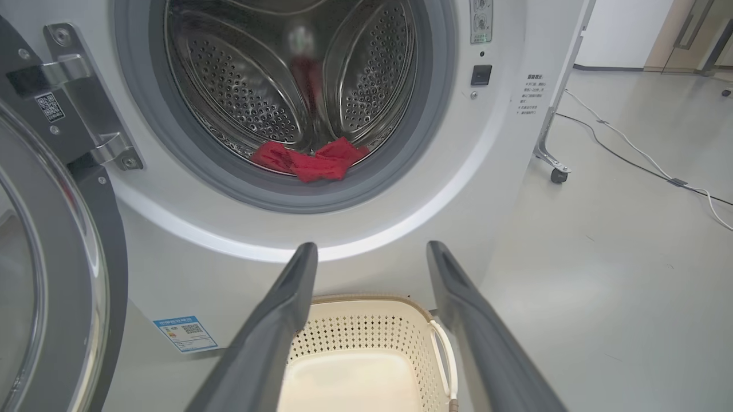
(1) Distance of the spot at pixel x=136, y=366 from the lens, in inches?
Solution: 18.4 in
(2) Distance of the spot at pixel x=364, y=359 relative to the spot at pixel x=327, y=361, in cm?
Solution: 6.2 cm
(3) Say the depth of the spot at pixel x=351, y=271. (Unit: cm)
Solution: 41.6 cm
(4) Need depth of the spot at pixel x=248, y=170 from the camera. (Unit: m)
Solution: 0.347 m
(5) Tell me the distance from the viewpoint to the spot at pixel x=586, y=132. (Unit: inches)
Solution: 51.1 in
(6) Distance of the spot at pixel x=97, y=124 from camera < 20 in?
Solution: yes
